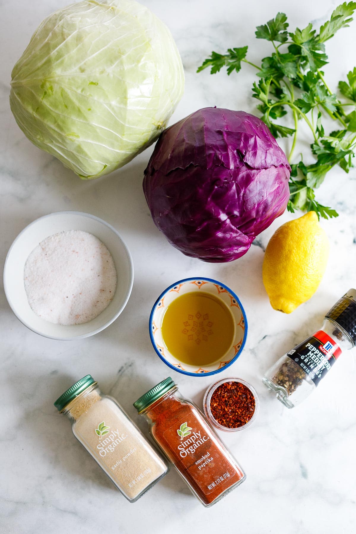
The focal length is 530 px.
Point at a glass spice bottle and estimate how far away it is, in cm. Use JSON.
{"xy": [190, 443], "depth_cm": 44.6}
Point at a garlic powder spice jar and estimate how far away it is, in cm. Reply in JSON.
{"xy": [112, 438], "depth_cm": 44.1}
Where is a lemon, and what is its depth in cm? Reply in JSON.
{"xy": [295, 262], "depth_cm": 45.4}
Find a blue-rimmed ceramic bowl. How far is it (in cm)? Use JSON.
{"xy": [215, 292], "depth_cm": 47.7}
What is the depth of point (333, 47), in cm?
51.2
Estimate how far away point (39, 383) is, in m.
0.482
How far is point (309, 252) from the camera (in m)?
0.457
